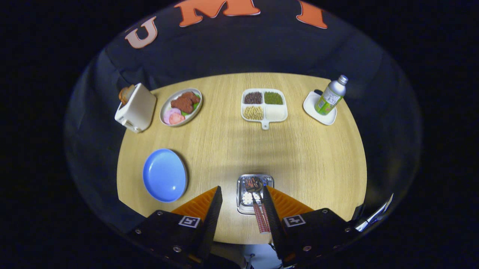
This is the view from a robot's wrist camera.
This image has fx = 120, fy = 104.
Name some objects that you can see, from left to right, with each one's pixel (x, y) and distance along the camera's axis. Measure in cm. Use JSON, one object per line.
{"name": "blue plate", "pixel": [165, 176], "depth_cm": 33.7}
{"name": "pink tomato slice", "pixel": [174, 118], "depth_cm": 42.1}
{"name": "brown meat piece", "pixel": [185, 104], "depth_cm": 42.8}
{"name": "brown meat piece", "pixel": [195, 99], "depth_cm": 43.8}
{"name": "bread slice", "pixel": [199, 206], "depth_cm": 9.2}
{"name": "white divided dish", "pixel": [271, 113], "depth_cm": 38.2}
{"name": "bread slice", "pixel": [285, 206], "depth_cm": 9.1}
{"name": "white divided dish", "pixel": [309, 103], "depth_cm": 38.7}
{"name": "green silver bottle", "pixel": [335, 91], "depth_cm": 24.0}

